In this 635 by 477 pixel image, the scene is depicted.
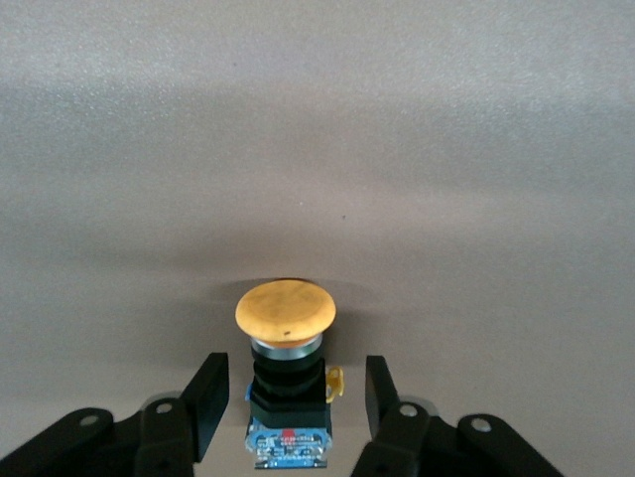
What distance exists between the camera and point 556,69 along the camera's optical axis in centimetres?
14.0

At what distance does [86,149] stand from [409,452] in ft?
0.498

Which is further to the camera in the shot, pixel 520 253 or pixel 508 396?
pixel 508 396

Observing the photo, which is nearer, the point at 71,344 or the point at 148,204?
the point at 148,204

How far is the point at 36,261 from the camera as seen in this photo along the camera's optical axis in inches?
6.40

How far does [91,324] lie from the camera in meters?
0.173

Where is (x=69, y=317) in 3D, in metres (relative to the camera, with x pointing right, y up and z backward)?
(-0.113, -0.034, -0.172)

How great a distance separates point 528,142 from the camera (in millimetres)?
149

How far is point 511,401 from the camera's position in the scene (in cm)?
18.9

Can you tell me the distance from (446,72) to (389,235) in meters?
0.065

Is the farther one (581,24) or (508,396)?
(508,396)

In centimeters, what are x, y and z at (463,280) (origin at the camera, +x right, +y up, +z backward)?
(6.3, -1.7, -16.8)

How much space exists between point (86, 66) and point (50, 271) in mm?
87

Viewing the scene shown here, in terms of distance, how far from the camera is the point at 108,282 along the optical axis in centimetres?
16.6

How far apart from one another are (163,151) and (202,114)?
2.1cm

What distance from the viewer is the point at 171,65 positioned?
139mm

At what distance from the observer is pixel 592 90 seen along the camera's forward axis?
0.143 metres

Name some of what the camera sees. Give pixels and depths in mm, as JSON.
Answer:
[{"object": "upright orange-capped black push-button", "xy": [286, 373], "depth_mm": 155}]
